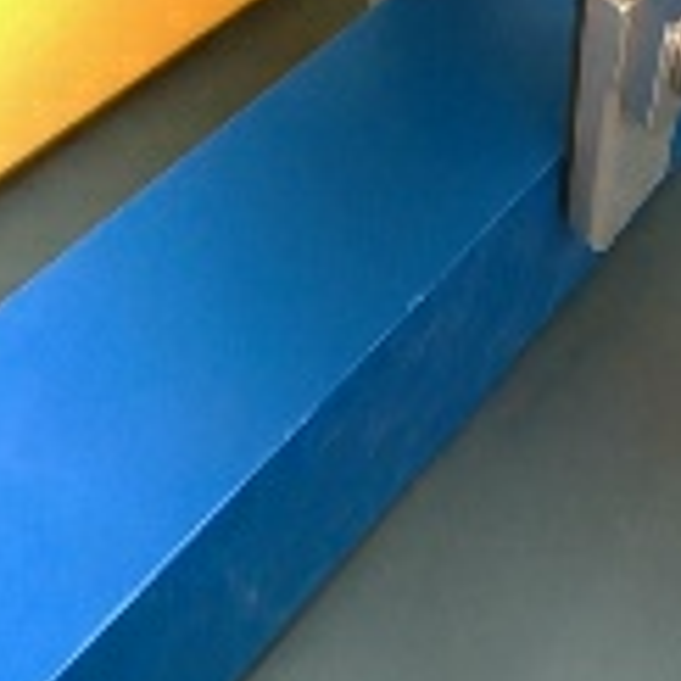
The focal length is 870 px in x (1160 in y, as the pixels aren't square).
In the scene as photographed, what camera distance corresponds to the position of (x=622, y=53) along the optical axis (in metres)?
0.102

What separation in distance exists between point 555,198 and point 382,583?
0.054m

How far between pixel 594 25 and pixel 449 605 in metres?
0.072

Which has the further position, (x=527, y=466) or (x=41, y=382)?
(x=527, y=466)

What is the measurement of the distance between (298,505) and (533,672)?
46mm

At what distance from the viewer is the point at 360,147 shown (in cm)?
12.6

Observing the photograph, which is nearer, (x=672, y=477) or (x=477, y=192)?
(x=477, y=192)

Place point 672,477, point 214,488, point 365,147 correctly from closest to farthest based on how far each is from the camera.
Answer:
point 214,488, point 365,147, point 672,477

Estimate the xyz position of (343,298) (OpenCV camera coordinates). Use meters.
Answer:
(0.001, -0.004, 0.114)

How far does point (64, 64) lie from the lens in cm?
17.3

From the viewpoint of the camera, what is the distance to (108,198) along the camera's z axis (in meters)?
0.178

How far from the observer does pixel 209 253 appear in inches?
4.67

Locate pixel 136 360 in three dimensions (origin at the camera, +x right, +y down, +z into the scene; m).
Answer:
(-0.025, 0.002, 0.112)

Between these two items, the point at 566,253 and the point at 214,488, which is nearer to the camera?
the point at 214,488

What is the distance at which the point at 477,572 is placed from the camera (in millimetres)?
141

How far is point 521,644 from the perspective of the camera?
0.447 ft

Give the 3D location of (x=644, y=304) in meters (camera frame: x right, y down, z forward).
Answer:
(0.058, -0.005, 0.161)

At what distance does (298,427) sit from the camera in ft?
0.348

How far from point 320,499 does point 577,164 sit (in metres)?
0.050

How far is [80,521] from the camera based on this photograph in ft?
0.338

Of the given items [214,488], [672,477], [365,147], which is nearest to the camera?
[214,488]

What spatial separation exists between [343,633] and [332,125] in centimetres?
5.9
